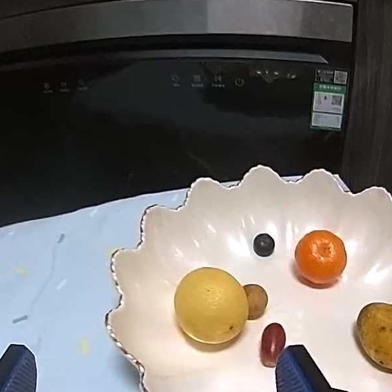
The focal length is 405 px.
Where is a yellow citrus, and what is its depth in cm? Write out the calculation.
Location: (210, 304)
Edge pixels: (211, 268), (211, 346)
Span in the image = 346 - 268 = 78 px
Real span ≈ 5.8 cm
Distance = focal length * real span / span in the image = 405 * 5.8 / 78 = 30.1 cm
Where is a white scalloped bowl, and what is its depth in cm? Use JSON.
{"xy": [367, 386], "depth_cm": 25.9}
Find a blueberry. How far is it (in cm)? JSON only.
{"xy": [264, 244], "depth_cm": 37.4}
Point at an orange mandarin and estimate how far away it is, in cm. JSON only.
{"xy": [320, 256], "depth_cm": 32.5}
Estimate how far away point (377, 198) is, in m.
0.34
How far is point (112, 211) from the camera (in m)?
0.46
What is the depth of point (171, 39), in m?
0.47
